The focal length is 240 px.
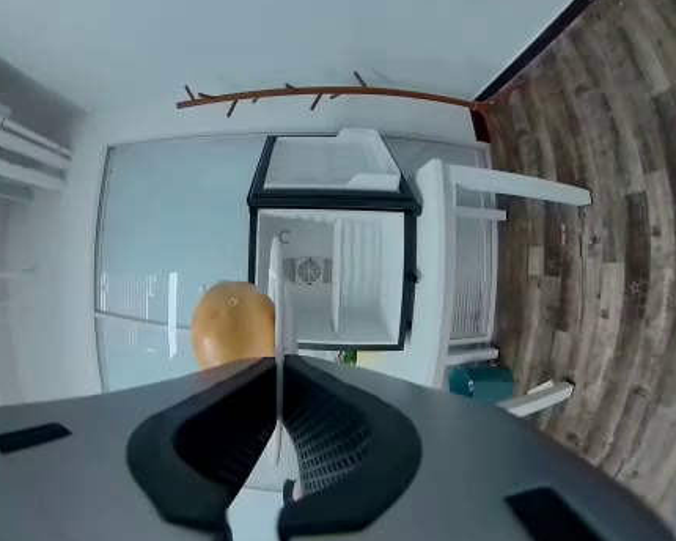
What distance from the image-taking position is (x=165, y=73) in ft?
2.395

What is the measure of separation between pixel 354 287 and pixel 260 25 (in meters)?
1.084

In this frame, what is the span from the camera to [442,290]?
588mm

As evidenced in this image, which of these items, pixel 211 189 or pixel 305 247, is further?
pixel 211 189

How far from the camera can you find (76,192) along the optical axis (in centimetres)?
86.7

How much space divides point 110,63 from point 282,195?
1.185 metres

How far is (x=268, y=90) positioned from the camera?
2.679 ft

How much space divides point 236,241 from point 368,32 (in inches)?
44.13

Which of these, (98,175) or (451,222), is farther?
(98,175)

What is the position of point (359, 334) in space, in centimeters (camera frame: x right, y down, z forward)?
(6.4, 18.6, 70.5)

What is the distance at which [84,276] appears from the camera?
0.935 m

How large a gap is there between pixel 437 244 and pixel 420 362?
1.044 ft

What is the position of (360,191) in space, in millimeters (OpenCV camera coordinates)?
(64, -204, 602)

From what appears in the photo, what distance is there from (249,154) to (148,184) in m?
0.603

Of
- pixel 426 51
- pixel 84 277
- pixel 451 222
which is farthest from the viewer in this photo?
pixel 84 277

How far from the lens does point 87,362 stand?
98.1 cm

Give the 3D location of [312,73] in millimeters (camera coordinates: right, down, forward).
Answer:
(-85, -969, 938)

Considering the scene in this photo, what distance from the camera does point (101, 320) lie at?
3.243 ft

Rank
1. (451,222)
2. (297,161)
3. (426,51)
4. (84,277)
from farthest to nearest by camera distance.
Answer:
(84,277), (426,51), (297,161), (451,222)

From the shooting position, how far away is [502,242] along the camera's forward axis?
3.940 ft

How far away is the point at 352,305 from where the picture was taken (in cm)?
85.6

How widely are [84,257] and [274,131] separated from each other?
54.28 inches
